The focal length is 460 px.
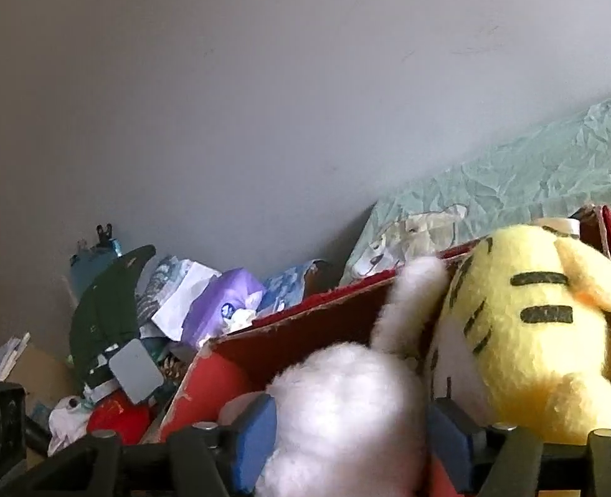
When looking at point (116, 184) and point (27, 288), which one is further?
point (27, 288)

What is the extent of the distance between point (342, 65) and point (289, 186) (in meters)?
0.22

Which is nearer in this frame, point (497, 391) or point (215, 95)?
point (497, 391)

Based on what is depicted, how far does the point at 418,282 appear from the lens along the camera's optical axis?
188 millimetres

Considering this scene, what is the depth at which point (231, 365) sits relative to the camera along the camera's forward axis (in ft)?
1.17

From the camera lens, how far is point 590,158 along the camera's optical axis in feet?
1.34

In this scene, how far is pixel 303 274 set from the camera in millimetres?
689

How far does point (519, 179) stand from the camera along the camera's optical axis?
0.47 m

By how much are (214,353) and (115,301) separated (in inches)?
17.48

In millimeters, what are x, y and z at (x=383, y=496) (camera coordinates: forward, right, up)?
(139, 25, -82)

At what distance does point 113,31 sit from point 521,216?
65.9cm

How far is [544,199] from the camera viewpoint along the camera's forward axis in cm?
41.2

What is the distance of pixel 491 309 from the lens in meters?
0.13

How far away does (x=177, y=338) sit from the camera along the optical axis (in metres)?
0.66

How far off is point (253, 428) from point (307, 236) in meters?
0.69

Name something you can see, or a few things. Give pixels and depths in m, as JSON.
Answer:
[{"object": "white plush rabbit", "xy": [349, 428], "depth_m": 0.153}, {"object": "yellow striped tiger plush", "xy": [535, 336], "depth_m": 0.121}, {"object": "bed", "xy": [572, 161], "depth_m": 0.425}]

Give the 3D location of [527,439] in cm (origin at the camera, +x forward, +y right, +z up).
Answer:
(7.9, 4.4, -3.8)

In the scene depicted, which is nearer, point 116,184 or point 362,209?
point 362,209
